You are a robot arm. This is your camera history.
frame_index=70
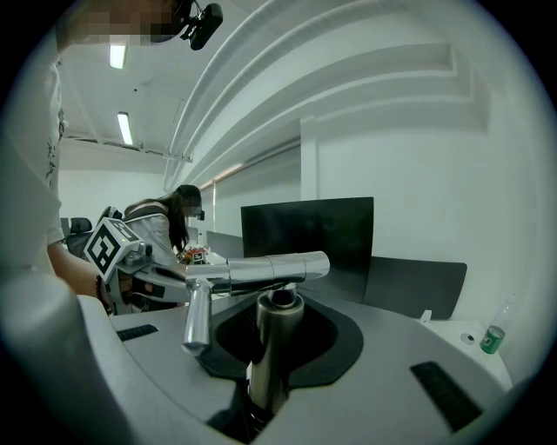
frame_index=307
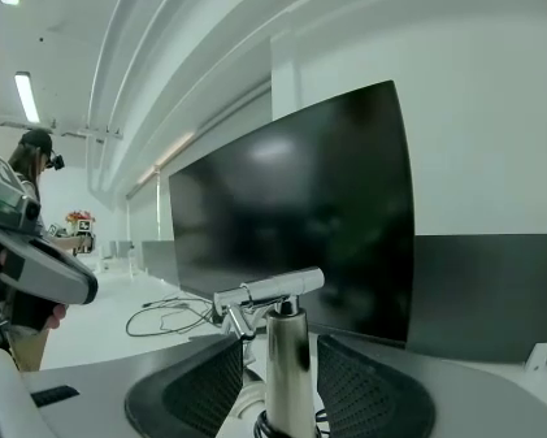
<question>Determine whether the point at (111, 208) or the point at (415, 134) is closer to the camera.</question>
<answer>the point at (415, 134)</answer>
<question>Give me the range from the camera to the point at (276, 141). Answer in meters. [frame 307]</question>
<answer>roughly 0.32 m</answer>
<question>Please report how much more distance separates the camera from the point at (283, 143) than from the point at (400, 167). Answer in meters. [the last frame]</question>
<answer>roughly 0.10 m</answer>
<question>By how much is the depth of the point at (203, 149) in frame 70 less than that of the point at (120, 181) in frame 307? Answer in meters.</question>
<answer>1.07 m</answer>
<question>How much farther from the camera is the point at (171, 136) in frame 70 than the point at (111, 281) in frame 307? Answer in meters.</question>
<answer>0.63 m</answer>
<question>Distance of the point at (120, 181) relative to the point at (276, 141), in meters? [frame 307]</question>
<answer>roughly 3.31 m</answer>
